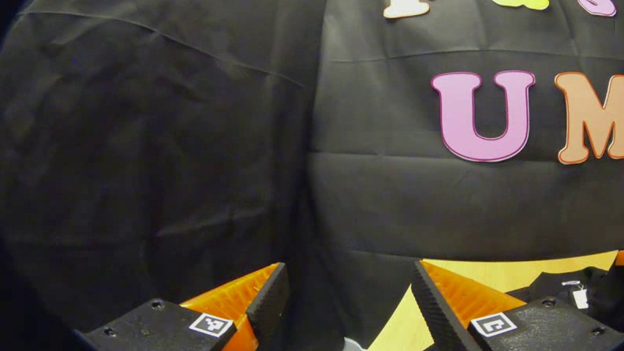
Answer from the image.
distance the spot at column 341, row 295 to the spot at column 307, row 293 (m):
0.165
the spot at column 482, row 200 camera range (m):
0.579
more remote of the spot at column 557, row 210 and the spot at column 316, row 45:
spot at column 316, row 45
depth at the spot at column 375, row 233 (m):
0.759
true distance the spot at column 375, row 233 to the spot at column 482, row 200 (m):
0.347
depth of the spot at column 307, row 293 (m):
0.781
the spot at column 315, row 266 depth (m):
0.830
